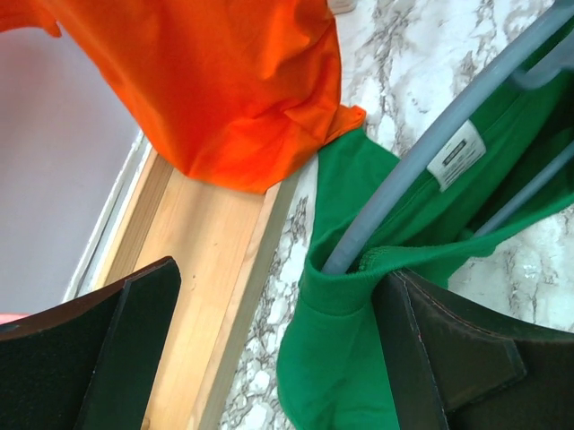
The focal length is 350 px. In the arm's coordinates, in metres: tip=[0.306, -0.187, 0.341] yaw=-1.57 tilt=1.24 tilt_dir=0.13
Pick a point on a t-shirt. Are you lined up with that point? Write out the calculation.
T-shirt: pixel (332, 342)
Going straight down, the gripper lands at: (367, 316)
Gap right in the image ≈ 0.022 m, after correcting for the viewing angle (in raw pixels, the point is left of the landing spot)
Gap up in the image ≈ -0.032 m
Image right, in the arm's axes = (cos(yaw), sin(yaw)) = (cos(-1.57), sin(-1.57)) = (0.001, -1.000)
Image up, in the arm's axes = (-sin(yaw), cos(yaw)) = (1.000, 0.001)
Move = gap right × image right + gap up × image up = 0.022 × (0.001, -1.000) + (-0.032) × (1.000, 0.001) = (-0.032, -0.022) m
Target = tip + move = (0.306, -0.187) + (-0.032, -0.022) = (0.274, -0.209) m
Distance to move = √((-0.032)² + (-0.022)²) = 0.039 m
Lined up (within 0.02 m)? 0.039 ≥ 0.02, so no
